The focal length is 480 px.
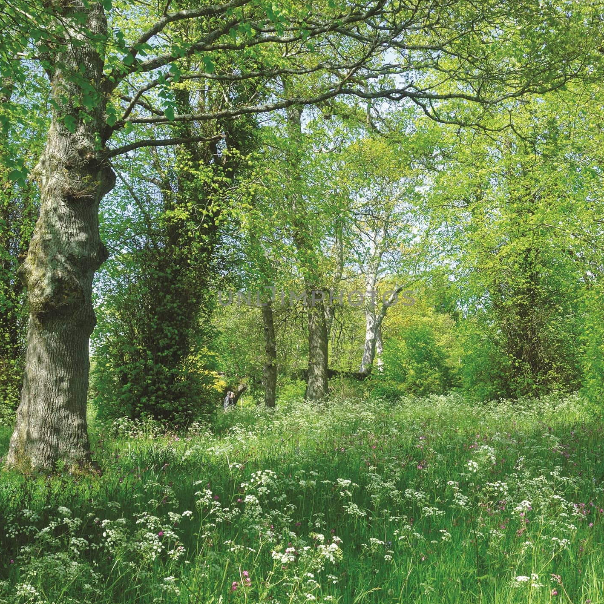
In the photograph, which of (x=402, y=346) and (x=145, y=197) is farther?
(x=402, y=346)

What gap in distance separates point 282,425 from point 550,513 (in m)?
6.47

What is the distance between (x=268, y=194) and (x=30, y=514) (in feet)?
28.3

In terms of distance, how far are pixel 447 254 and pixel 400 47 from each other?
44.5ft

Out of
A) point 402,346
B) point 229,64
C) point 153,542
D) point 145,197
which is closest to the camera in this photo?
point 153,542

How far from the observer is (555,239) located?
48.1 feet

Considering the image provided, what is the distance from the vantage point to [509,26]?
7709 mm

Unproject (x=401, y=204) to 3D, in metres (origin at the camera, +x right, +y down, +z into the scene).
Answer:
(5.06, -4.96, 24.04)

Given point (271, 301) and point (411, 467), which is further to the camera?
point (271, 301)

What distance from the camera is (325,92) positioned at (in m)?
8.02

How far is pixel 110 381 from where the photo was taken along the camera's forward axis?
453 inches

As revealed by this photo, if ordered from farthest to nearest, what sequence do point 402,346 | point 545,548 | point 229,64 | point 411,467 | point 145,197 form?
1. point 402,346
2. point 145,197
3. point 229,64
4. point 411,467
5. point 545,548

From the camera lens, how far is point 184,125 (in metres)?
11.4

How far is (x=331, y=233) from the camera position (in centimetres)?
1384

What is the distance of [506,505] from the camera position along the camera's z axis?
4.50 metres

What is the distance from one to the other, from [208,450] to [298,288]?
22.9 feet

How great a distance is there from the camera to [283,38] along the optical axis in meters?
7.70

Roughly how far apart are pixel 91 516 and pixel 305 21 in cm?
717

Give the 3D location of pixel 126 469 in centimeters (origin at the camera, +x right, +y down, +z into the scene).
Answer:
(-226, 215, 624)

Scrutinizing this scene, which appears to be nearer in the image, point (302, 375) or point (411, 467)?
point (411, 467)

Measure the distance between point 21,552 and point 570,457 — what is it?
6351 millimetres

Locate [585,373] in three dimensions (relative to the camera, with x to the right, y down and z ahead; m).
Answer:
(7.33, 1.84, 12.18)

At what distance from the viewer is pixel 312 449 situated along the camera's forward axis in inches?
292
